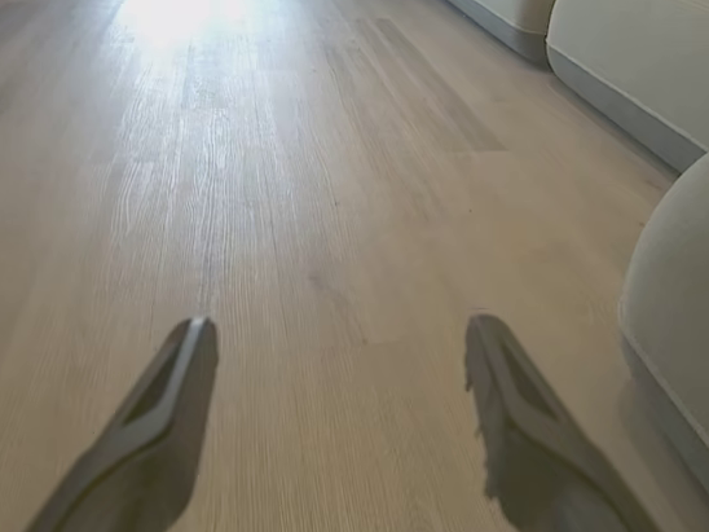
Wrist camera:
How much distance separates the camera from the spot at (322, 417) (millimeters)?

738 mm

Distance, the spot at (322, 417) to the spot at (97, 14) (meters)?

2.024 m

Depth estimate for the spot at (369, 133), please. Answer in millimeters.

1427 mm

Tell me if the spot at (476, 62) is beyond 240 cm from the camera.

Nope

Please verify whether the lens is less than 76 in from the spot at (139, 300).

Yep

